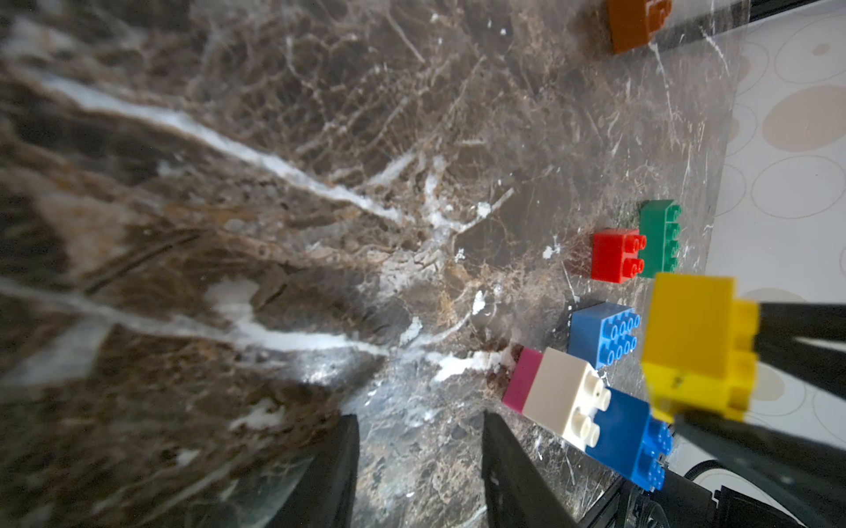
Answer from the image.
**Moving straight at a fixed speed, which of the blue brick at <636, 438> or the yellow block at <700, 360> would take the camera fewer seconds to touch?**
the yellow block

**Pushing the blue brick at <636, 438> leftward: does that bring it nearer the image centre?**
yes

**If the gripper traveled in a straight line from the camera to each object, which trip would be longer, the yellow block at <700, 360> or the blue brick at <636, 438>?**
the blue brick

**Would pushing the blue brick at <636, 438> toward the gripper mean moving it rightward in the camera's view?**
no

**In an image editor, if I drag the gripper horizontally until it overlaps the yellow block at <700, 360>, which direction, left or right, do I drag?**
right

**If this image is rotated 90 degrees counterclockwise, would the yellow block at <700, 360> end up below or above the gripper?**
above

